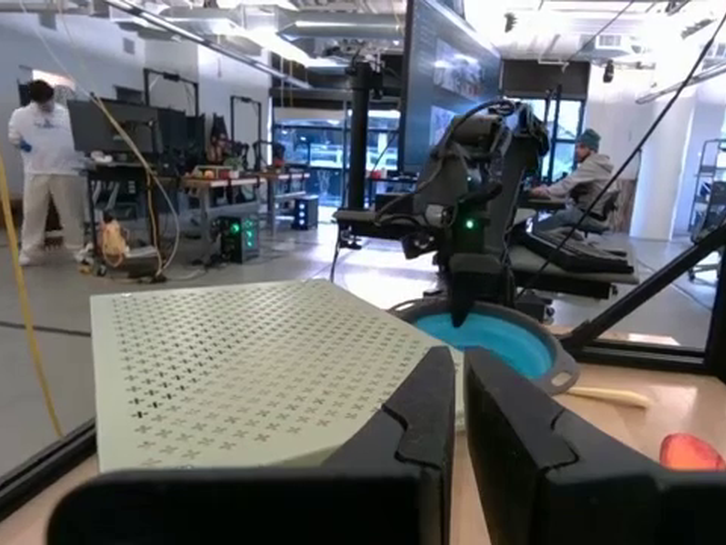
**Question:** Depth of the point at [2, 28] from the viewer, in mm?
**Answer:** 5665 mm.

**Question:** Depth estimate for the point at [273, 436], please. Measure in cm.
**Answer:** 24.1 cm.

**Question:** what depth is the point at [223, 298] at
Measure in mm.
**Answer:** 472 mm.

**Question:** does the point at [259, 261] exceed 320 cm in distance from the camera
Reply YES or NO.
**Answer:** YES.

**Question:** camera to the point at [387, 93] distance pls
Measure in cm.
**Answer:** 140.0 cm.

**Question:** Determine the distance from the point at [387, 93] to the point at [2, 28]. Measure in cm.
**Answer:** 619.3 cm.

